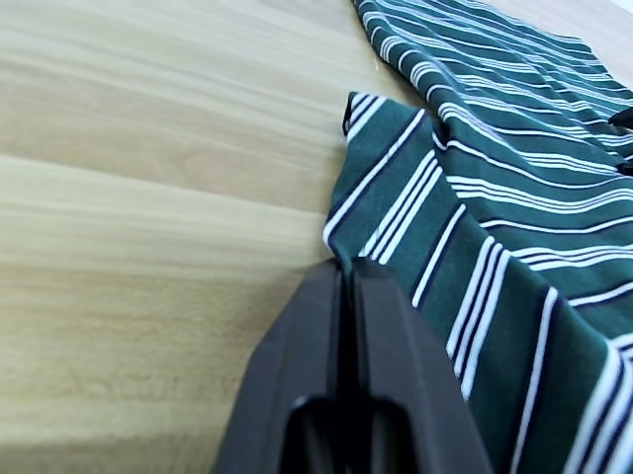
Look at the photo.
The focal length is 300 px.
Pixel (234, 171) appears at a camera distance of 11.2 cm.
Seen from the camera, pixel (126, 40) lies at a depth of 12.8 cm.
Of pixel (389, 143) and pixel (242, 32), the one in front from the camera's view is pixel (389, 143).
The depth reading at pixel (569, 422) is 6.3 cm.
